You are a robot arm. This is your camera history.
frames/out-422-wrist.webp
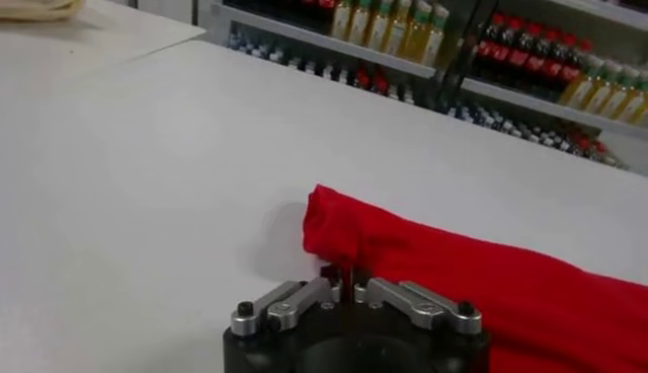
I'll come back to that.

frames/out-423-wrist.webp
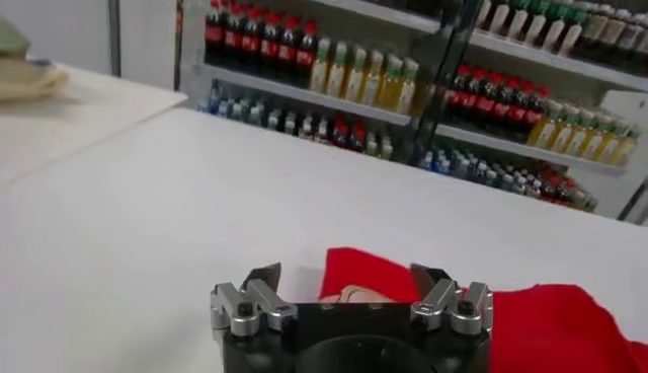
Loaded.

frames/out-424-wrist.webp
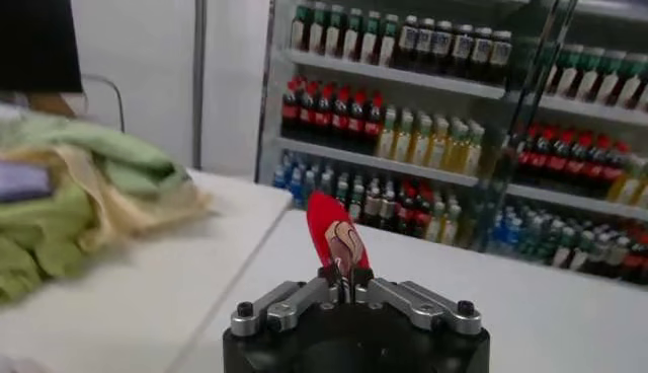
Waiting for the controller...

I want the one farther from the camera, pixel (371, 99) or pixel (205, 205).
Pixel (371, 99).
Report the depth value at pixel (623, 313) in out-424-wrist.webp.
21.4 inches.
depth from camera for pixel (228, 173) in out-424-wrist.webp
87.3 inches.
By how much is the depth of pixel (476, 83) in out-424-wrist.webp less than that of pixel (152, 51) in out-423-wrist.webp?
22.3 inches.
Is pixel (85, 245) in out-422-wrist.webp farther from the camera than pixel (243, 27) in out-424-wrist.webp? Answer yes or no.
No.
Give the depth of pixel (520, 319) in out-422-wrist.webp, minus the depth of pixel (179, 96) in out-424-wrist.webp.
-73.2 inches.
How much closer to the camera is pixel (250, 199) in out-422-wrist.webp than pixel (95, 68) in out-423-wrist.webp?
63.7 inches.
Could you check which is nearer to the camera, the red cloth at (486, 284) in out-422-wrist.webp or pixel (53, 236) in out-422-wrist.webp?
Pixel (53, 236) in out-422-wrist.webp.
